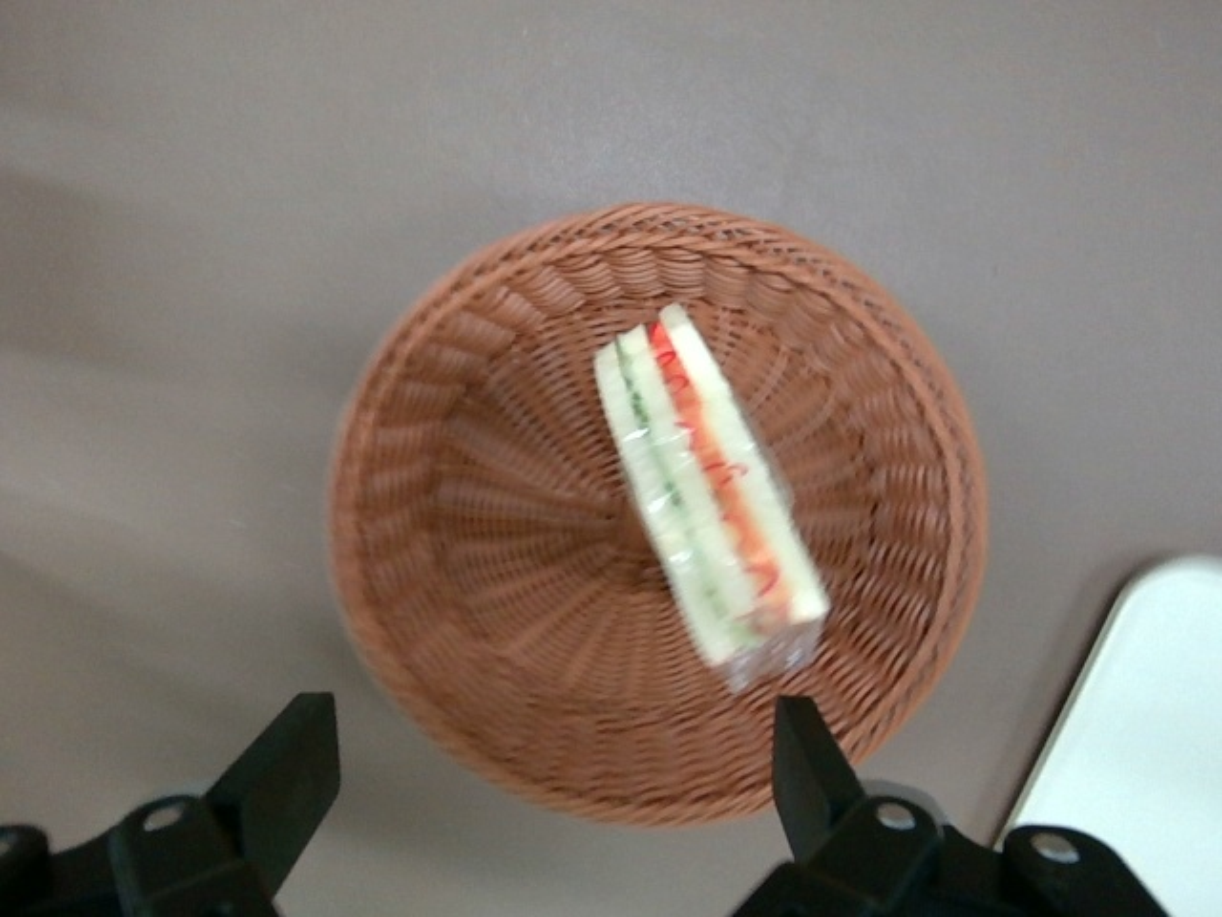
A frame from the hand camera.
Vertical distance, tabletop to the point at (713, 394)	0.070 m.
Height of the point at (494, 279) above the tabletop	0.058 m.
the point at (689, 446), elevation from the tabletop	0.083 m.
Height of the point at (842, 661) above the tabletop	0.027 m.
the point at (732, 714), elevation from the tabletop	0.019 m.
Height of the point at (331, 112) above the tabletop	0.000 m.
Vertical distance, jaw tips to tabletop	0.223 m.
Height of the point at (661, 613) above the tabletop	0.015 m.
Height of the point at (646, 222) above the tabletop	0.055 m.
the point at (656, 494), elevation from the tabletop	0.090 m.
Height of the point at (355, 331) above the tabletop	0.000 m.
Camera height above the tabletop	0.367 m.
